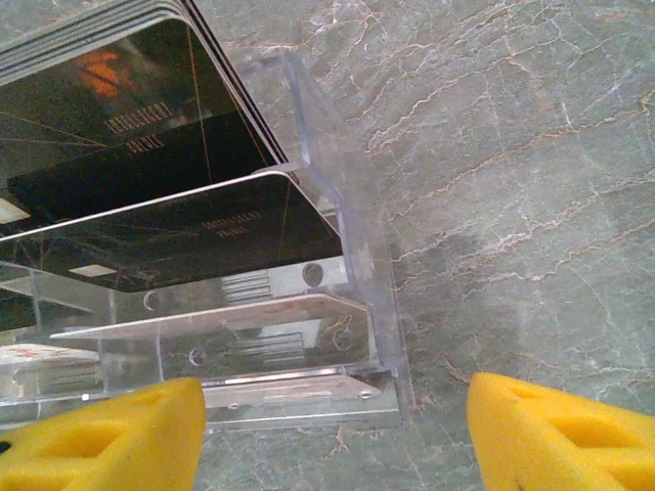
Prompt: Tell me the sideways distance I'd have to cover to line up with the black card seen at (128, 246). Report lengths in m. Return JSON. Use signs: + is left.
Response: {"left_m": 0.057}

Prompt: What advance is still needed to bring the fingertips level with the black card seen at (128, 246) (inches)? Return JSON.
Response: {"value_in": 1.2}

